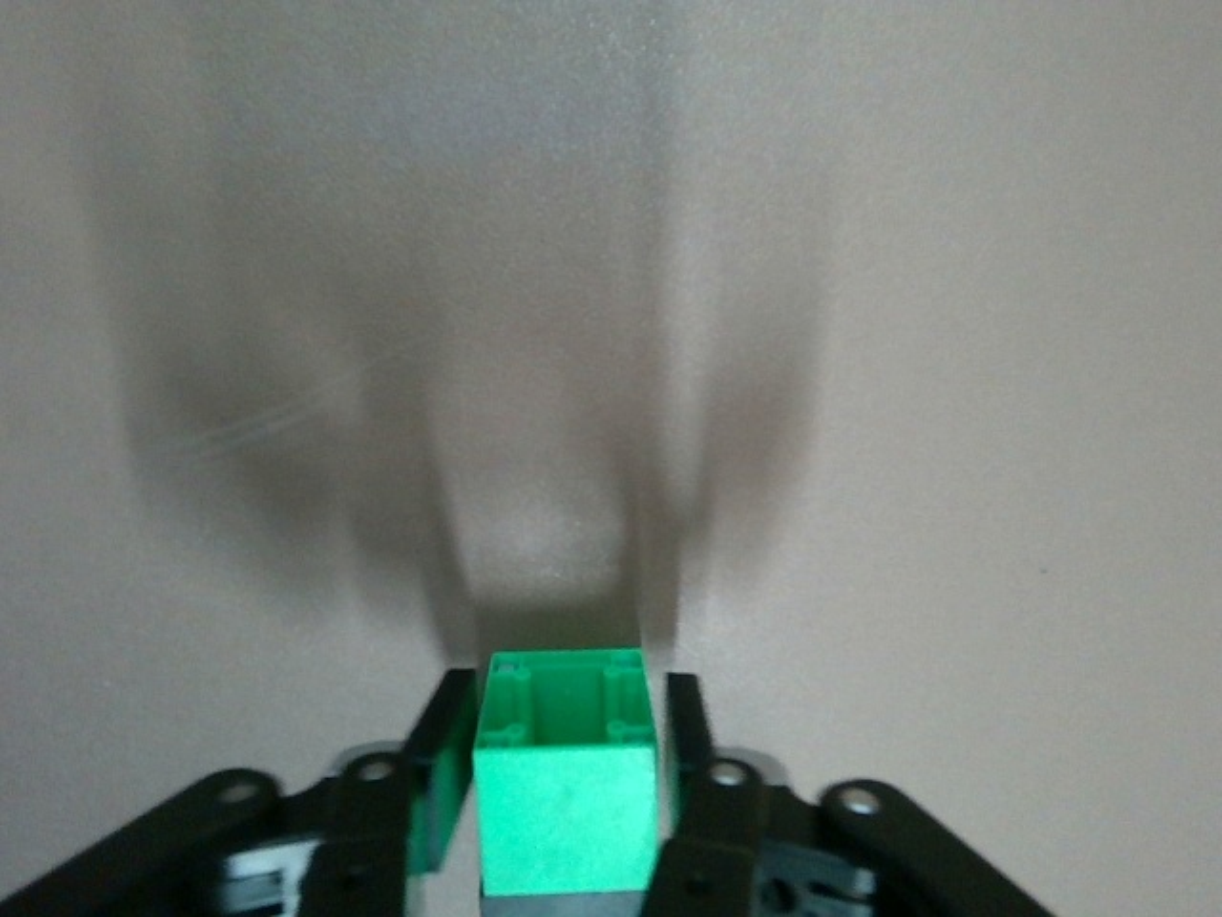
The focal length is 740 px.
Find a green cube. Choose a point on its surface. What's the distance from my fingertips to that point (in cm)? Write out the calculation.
Where the fingertips would meet: at (570, 746), depth ~ 16.4 cm
Green cube: at (564, 791), depth ~ 12.7 cm
Forward = object depth - fingertip depth = 12.7 - 16.4 = -3.7 cm
Right of the fingertips ~ 0.1 cm
Down from the fingertips ~ -0.6 cm
Total distance = sqrt(forward**2 + right**2 + down**2) = sqrt((-3.7)**2 + 0.1**2 + (-0.6)**2) = 3.7 cm
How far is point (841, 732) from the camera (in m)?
0.19
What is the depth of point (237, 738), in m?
0.17
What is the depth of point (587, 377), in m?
0.15
